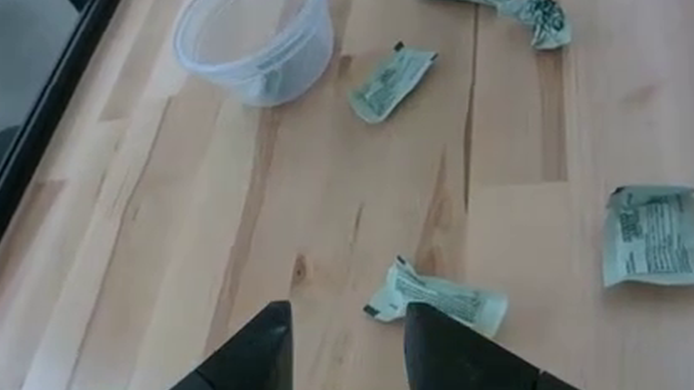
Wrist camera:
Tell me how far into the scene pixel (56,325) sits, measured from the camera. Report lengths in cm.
Roughly 32.7cm from the viewpoint.

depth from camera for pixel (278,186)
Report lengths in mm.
The camera is 317mm from pixel (278,186).

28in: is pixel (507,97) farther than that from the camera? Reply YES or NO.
NO

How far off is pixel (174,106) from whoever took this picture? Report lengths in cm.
Depth: 40.3cm.

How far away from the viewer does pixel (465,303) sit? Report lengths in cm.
I'd estimate 22.4cm.

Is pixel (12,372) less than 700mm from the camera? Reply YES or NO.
YES

